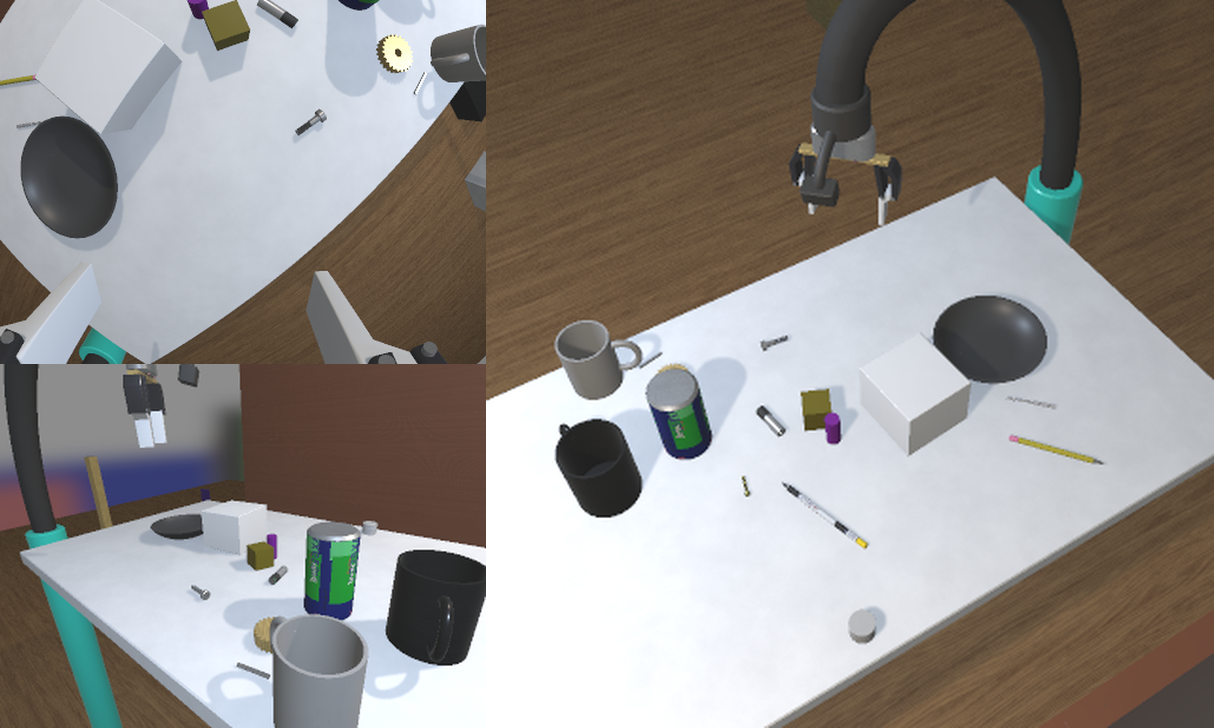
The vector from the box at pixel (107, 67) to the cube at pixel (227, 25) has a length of 13 centimeters.
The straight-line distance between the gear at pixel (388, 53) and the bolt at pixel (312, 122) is 14 centimeters.
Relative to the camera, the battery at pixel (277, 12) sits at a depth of 26 centimeters.
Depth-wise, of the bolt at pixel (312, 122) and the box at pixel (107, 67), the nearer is the box.
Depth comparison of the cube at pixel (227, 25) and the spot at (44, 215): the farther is the spot at (44, 215).
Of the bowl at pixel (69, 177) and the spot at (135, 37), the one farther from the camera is the bowl at pixel (69, 177).
